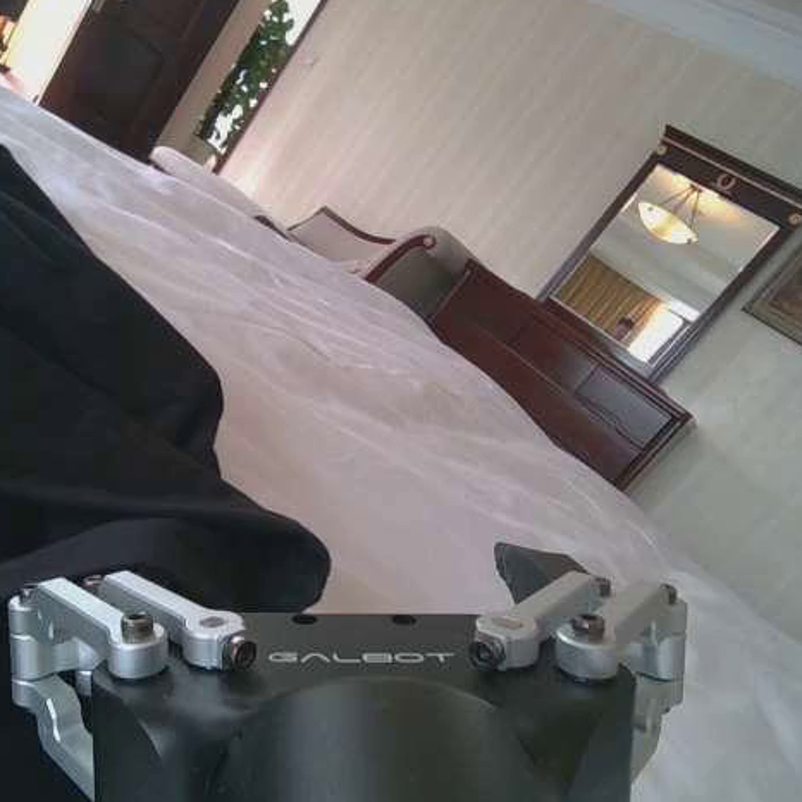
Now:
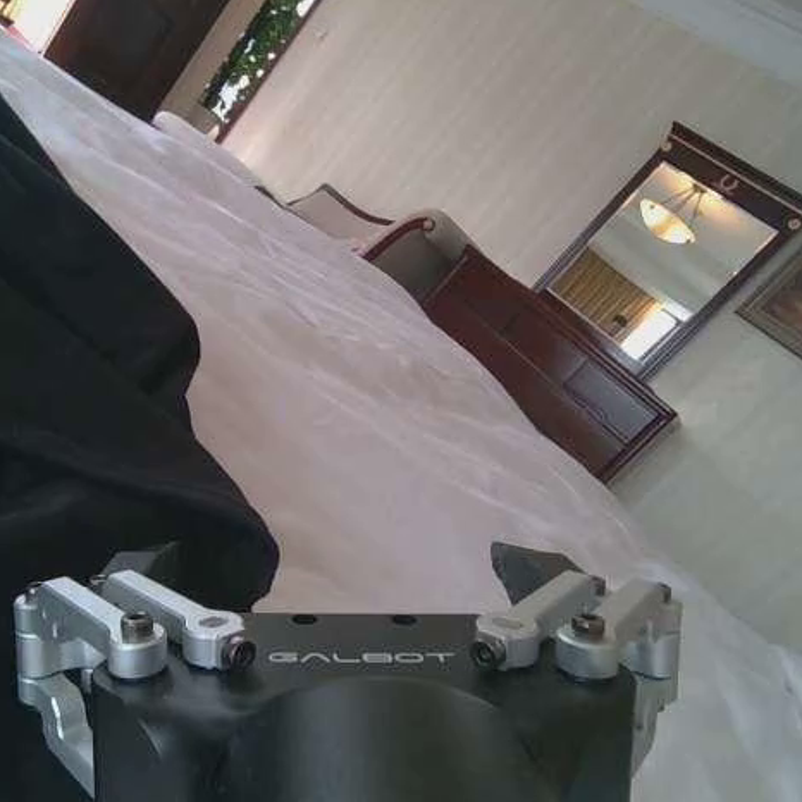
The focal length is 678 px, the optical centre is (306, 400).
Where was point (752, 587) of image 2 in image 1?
[781, 586]
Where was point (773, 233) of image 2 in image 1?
[775, 228]
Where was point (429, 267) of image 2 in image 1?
[432, 284]
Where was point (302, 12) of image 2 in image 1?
[291, 41]
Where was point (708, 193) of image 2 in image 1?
[705, 193]
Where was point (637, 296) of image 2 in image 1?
[642, 299]
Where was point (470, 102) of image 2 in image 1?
[463, 118]
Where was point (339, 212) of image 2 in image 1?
[340, 234]
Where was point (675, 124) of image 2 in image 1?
[668, 127]
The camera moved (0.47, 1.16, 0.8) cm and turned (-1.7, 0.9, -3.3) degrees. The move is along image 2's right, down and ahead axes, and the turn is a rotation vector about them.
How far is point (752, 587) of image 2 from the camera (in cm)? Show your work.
Same point in image 1: (781, 586)
Lens distortion: small
With the camera's turn undone = (781, 586) rotated by (1.7, -0.9, 3.3) degrees = (751, 589)
Disparity in y = 589 - 587 = 2 px, too small to triangulate
Estimated depth ~ 285.3 cm
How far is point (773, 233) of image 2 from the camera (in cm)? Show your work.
Same point in image 1: (775, 228)
Lens distortion: small
With the camera's turn undone = (775, 228) rotated by (1.7, -0.9, 3.3) degrees = (772, 235)
Disparity in y = 235 - 233 = 2 px, too small to triangulate
Estimated depth ~ 290.9 cm
